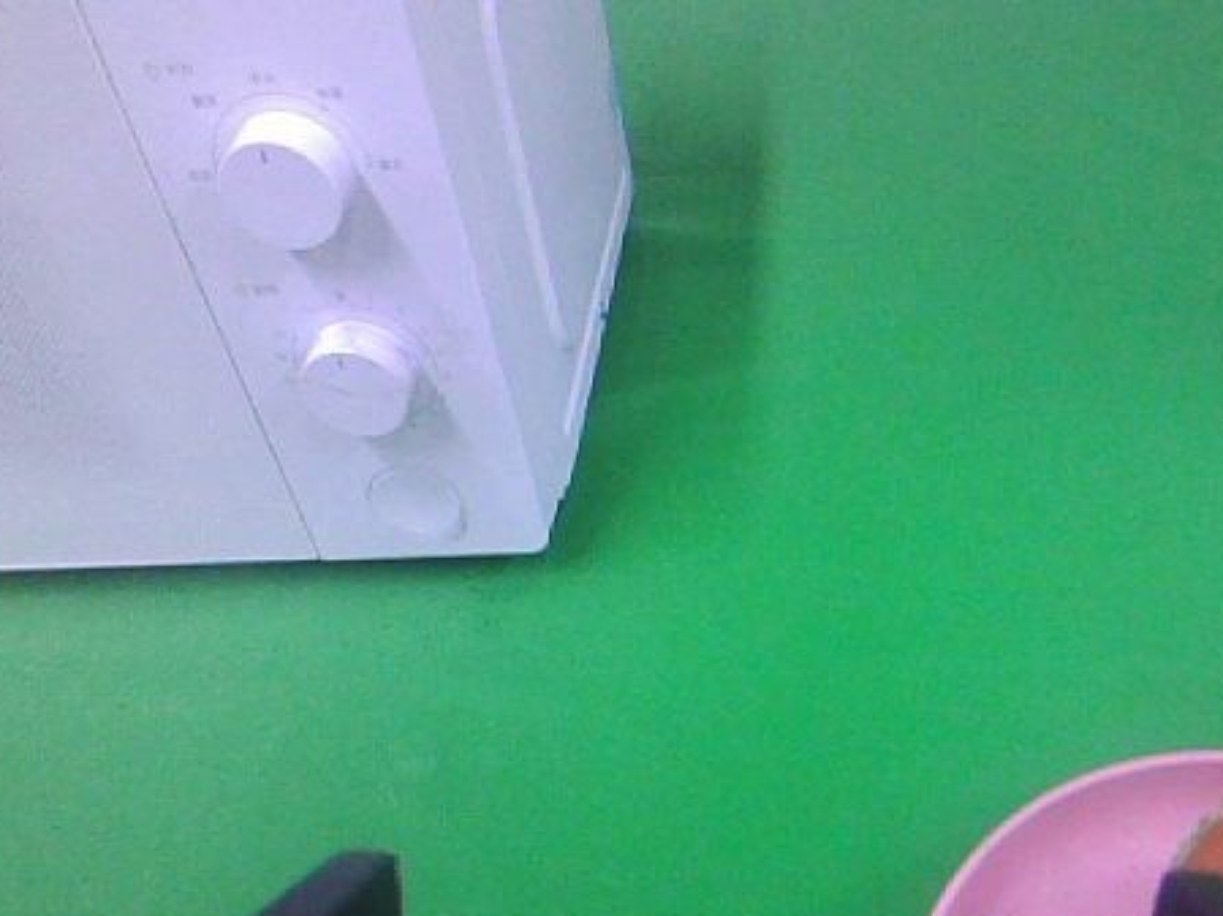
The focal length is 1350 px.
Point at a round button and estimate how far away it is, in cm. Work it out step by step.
Position in the image: (286, 175)
Opposite edges: (256, 237), (315, 121)
Apparent size = sqrt((315 - 256)^2 + (237 - 121)^2) = 130 px
True size ≈ 4.0 cm
Distance from the camera = focal length * true size / apparent size = 1350 * 4.0 / 130 = 41.5 cm
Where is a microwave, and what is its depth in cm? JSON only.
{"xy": [270, 259], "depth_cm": 44.8}
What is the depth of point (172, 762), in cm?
49.4
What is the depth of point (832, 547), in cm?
54.1
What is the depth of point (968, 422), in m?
0.588
